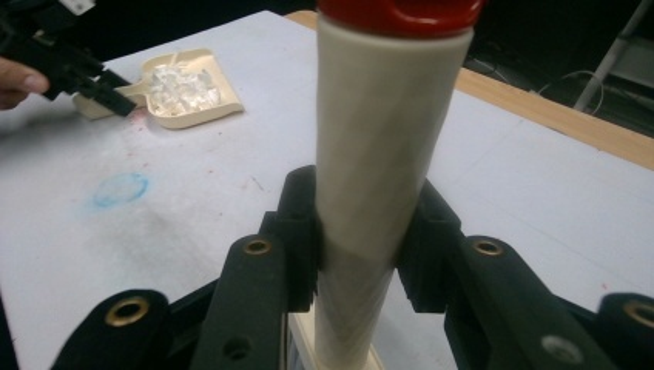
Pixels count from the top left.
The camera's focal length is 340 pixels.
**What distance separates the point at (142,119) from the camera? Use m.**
0.405 metres

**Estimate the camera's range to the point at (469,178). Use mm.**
326 millimetres

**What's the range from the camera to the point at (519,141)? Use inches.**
14.4 inches

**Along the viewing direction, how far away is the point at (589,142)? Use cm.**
38.7 centimetres

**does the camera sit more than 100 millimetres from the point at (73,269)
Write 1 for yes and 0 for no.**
1

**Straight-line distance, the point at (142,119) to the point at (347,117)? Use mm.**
416 millimetres

